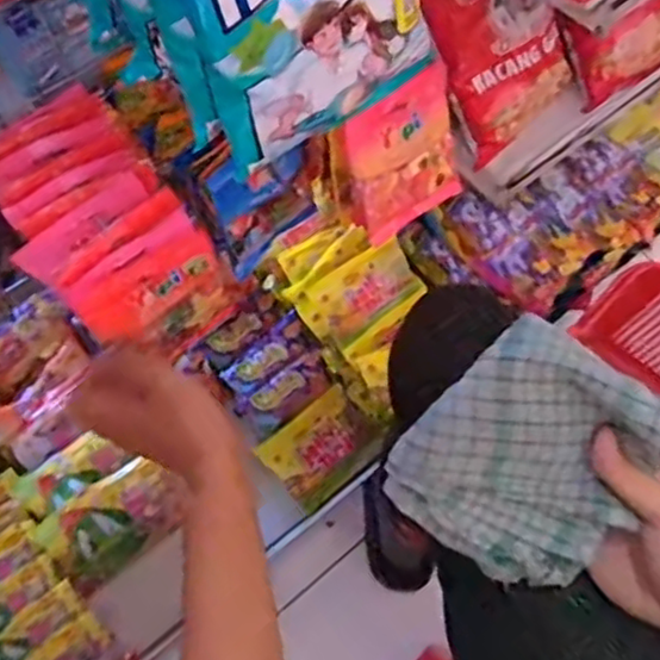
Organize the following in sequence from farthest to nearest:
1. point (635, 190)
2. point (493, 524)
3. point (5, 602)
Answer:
point (635, 190), point (5, 602), point (493, 524)

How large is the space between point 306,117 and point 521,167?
1.444 ft

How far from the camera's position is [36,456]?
32.16 inches

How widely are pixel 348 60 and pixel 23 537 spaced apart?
652 mm

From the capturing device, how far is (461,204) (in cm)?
89.7

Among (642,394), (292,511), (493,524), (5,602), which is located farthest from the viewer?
(292,511)

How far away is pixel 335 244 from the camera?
86.4 cm

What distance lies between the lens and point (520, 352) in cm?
42.8

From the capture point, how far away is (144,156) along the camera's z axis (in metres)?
0.60

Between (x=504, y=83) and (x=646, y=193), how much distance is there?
38.1 cm

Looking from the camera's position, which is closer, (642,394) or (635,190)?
(642,394)

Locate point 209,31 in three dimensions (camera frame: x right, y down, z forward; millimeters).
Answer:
(-50, -125, 296)

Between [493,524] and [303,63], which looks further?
[493,524]

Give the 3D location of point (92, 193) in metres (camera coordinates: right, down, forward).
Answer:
(-0.187, -0.108, 0.570)

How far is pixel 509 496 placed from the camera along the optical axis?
1.496 feet

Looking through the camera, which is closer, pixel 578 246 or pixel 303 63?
pixel 303 63

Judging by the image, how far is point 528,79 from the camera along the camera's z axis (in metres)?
0.69

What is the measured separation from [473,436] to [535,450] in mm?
35

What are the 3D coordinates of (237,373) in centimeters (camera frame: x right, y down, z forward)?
(-10.7, 4.5, 86.7)

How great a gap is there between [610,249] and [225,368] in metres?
0.49

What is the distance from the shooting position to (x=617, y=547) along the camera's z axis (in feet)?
1.48

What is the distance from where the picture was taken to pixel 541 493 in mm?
452

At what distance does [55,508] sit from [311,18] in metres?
0.64
